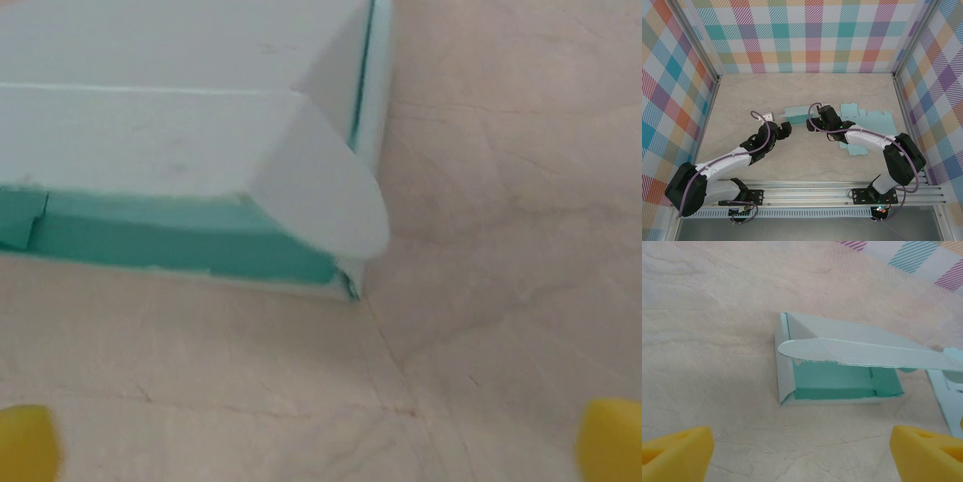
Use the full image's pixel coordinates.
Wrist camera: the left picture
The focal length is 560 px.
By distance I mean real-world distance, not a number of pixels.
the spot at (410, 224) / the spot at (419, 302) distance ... 3 centimetres
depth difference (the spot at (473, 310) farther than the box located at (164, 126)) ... 9 centimetres
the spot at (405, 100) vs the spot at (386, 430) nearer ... the spot at (386, 430)
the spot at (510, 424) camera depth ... 18 centimetres
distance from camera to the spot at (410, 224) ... 21 centimetres
